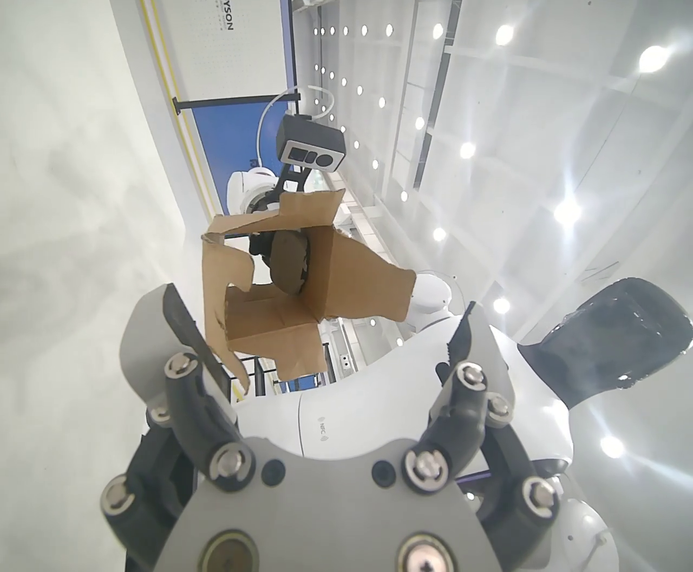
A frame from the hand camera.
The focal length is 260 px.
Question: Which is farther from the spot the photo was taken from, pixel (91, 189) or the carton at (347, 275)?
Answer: pixel (91, 189)

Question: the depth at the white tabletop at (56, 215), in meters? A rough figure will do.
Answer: 0.23

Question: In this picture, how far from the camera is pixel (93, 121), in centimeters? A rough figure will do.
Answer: 30

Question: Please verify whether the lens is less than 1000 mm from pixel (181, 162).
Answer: nope

